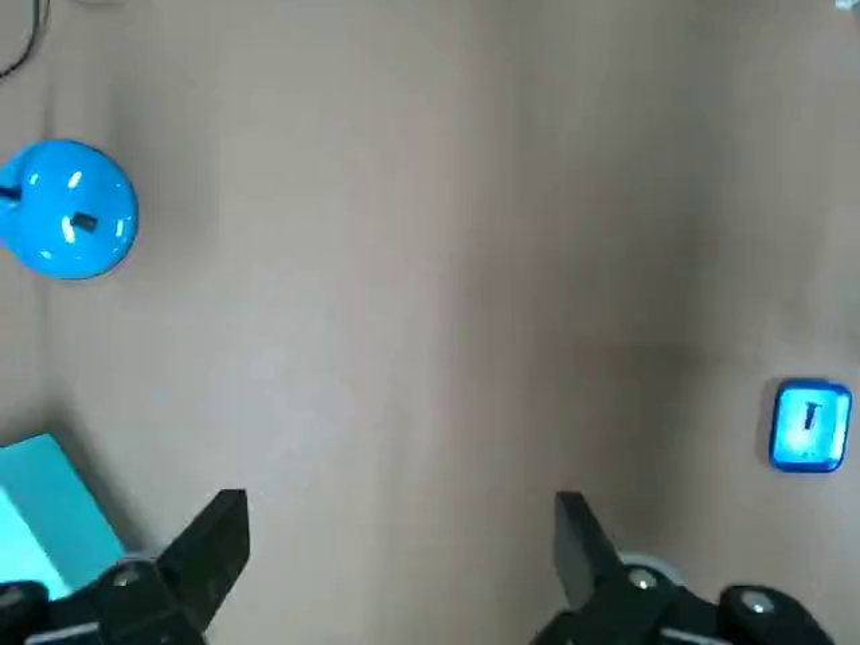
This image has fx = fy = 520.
* **gap fingertips the screw at pixel column 757, row 601 (millimetres):** 93
